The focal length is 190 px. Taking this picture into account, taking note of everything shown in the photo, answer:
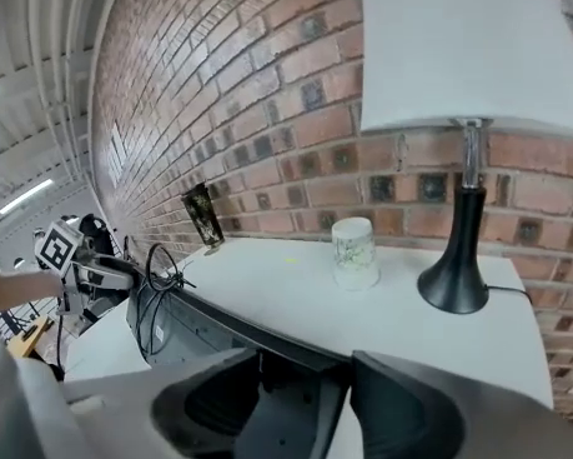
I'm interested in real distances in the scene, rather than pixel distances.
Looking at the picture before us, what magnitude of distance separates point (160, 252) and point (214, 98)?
4.815ft

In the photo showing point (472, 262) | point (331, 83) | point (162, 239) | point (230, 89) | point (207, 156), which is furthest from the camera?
point (162, 239)

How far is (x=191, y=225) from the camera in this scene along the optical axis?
2.722 feet

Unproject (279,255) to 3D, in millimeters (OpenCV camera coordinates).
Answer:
(-17, 58, 419)

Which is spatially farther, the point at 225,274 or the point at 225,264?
the point at 225,264

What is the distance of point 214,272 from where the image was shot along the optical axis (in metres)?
0.44

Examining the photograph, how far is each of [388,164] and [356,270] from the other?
0.597ft

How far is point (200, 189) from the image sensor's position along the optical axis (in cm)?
55.0

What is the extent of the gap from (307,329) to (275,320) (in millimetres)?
52

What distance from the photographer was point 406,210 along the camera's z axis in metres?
0.29

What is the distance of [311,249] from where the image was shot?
40.1 cm

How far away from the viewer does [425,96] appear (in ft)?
0.26

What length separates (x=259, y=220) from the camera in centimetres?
53.0

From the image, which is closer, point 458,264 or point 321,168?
point 458,264

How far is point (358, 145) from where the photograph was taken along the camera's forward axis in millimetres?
294

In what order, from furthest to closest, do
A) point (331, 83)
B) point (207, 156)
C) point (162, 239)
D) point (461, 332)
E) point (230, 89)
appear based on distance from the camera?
point (162, 239) > point (207, 156) > point (230, 89) > point (331, 83) > point (461, 332)

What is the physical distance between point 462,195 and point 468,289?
0.356ft

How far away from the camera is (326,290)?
0.882 feet

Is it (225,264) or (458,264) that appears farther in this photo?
(225,264)

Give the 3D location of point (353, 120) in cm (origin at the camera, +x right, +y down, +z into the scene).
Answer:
(10.6, -18.1, 28.1)

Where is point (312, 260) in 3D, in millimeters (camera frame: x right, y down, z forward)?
(51, 60, 359)

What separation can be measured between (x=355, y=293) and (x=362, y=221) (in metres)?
0.10

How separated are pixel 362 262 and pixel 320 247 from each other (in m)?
0.17
